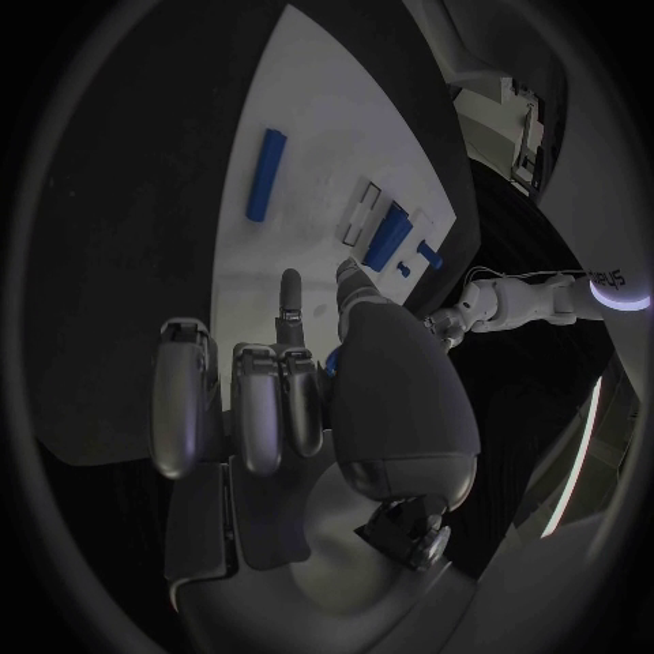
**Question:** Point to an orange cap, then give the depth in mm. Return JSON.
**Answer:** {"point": null, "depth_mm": null}

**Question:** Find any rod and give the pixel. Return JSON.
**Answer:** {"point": [263, 173]}

